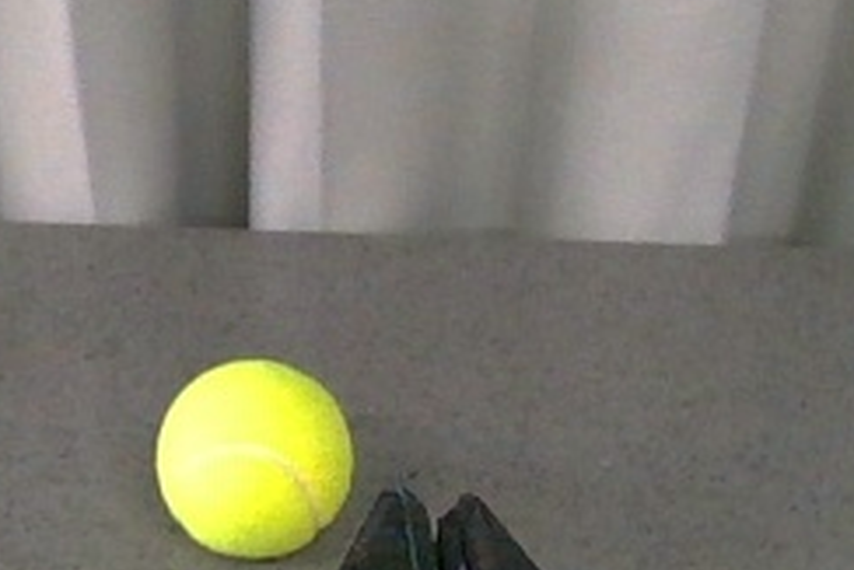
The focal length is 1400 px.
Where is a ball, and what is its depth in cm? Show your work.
Pixel: (257, 449)
Edge pixels: (253, 361), (253, 557)
Span in pixels = 557 - 361 = 196 px
True span: about 6.7 cm
Distance from the camera = focal length * true span / span in pixels = 1400 * 6.7 / 196 = 47.9 cm
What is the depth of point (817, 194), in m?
0.723
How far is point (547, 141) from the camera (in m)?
0.691
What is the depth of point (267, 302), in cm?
64.8
